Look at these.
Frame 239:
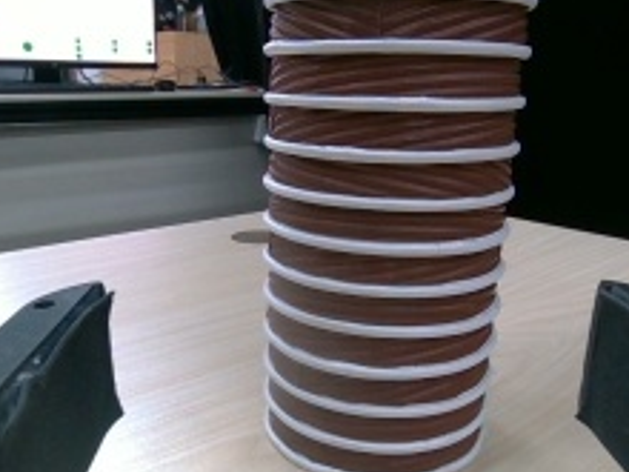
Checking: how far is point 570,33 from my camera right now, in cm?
~76.3 cm
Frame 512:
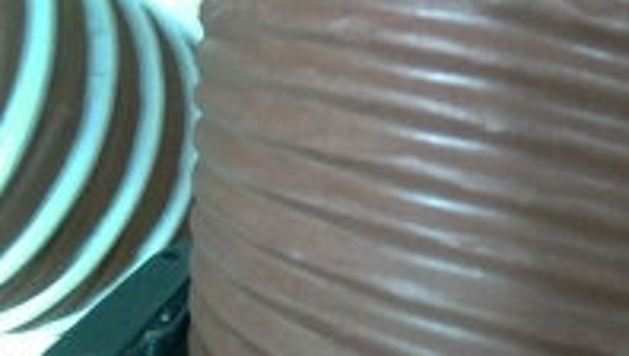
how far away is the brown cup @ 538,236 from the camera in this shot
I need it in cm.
~5.0 cm
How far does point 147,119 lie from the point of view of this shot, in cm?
~14.7 cm
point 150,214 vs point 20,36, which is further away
point 150,214
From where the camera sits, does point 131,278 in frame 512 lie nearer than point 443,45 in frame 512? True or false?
false
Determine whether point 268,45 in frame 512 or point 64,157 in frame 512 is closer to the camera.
point 268,45 in frame 512
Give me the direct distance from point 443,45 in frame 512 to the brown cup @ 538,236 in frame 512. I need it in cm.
~1.6 cm
